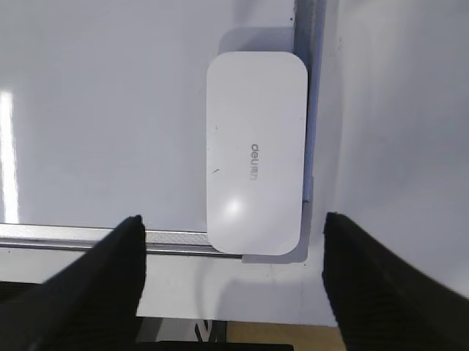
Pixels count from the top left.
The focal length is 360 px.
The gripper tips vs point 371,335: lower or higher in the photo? Higher
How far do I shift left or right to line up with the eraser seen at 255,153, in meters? 0.016 meters right
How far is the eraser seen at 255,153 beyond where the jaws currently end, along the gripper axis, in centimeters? Approximately 10.4 centimeters
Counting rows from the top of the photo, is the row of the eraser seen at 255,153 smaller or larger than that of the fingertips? Smaller
